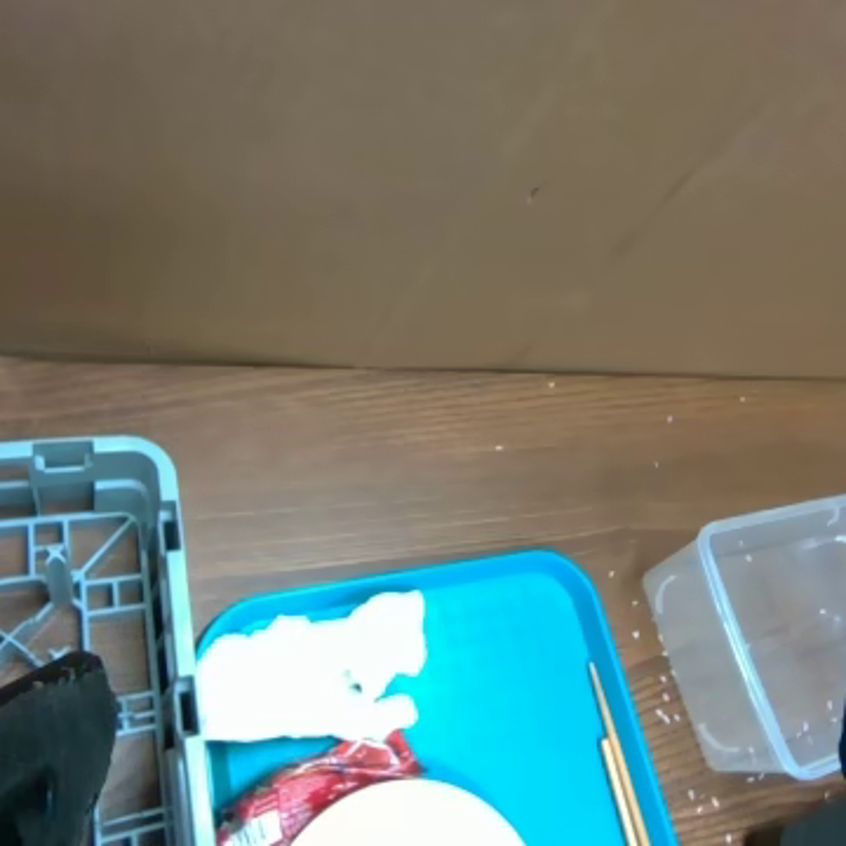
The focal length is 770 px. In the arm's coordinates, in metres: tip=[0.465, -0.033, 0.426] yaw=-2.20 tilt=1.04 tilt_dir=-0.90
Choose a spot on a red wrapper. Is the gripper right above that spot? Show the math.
Red wrapper: at (287, 809)
Where the gripper would land: (187, 818)
Offset right in the image ~ 0.062 m
Offset up in the image ~ 0.009 m
Image right, in the arm's axes = (cos(yaw), sin(yaw)) = (cos(-2.20), sin(-2.20)) = (-0.589, -0.808)
Image up, in the arm's axes = (-sin(yaw), cos(yaw)) = (0.808, -0.589)
Move = offset right * image right + offset up * image up = 0.062 * (-0.589, -0.808) + 0.009 * (0.808, -0.589) = (-0.029, -0.055) m
Goal = tip + move = (0.465, -0.033) + (-0.029, -0.055) = (0.436, -0.088) m
Distance to move = sqrt((-0.029)**2 + (-0.055)**2) = 0.062 m
Lined up (within 0.02 m)? 0.062 >= 0.02, so no
